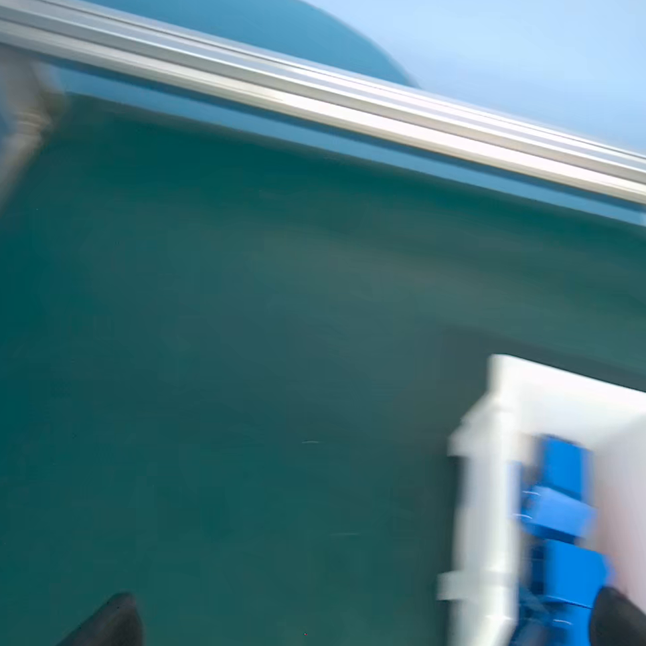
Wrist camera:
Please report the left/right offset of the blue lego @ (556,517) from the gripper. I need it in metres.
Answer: That's 0.128 m to the right.
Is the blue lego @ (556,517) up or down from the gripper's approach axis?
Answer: It's down in the gripper's frame.
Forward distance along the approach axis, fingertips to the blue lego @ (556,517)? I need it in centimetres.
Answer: 15.1 cm ahead.
